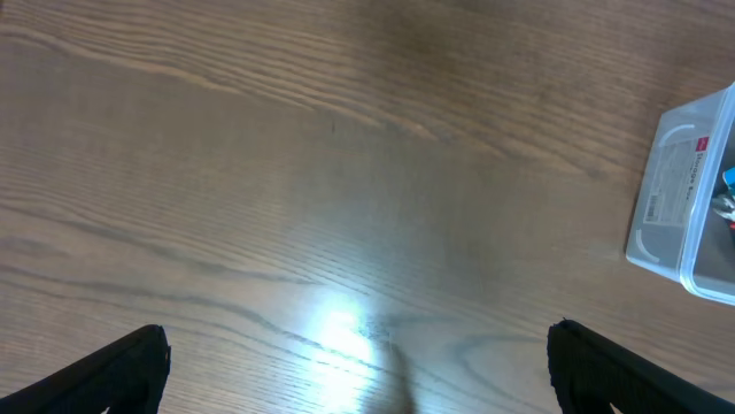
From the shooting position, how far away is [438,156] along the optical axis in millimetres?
400

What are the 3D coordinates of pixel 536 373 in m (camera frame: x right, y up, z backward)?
(0.183, -0.180, -0.403)

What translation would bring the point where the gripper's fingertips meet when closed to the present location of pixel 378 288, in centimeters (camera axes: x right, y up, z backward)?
(1.1, -5.3, -31.1)

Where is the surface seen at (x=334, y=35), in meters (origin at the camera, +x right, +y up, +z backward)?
(-0.037, 0.186, -0.400)

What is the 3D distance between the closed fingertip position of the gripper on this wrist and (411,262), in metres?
0.314

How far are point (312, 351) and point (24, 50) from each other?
46.5cm

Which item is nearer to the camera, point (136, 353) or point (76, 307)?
point (136, 353)

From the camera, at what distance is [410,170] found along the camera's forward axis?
40.1 centimetres

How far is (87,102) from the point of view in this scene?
413 millimetres

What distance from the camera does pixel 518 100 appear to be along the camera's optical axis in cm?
39.5

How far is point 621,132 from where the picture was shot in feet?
1.286

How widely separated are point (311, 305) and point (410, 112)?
0.236 metres

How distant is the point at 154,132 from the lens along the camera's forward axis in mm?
411

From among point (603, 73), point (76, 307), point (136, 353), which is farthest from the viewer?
point (76, 307)

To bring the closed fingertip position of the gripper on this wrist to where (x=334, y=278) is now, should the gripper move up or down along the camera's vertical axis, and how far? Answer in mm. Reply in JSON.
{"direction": "down", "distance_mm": 44}

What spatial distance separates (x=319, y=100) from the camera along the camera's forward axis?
0.403 m

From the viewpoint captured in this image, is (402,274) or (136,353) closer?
(136,353)

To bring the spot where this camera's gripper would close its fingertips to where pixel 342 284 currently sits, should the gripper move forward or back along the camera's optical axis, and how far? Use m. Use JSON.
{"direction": "forward", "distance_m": 0.313}

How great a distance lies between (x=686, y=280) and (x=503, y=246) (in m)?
0.152

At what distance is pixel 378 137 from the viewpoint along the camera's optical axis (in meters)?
0.402

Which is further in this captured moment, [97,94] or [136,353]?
[97,94]

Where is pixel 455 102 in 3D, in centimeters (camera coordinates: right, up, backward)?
(9.2, 11.2, -39.7)

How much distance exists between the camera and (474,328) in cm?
40.4

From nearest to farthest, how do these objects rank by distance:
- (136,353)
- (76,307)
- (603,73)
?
1. (136,353)
2. (603,73)
3. (76,307)

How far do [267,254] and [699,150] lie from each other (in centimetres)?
41.8

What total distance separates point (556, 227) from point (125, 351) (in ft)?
1.334

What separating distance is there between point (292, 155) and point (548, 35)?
0.989 feet
